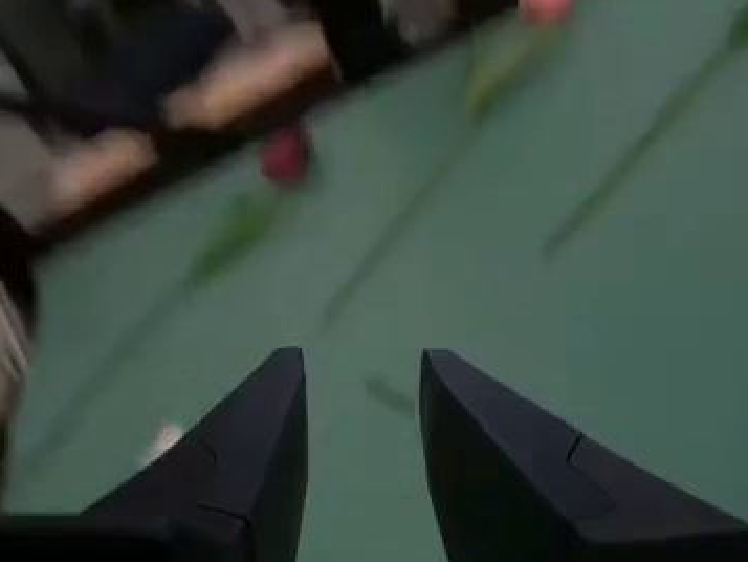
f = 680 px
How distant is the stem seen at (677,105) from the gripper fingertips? 0.379m.
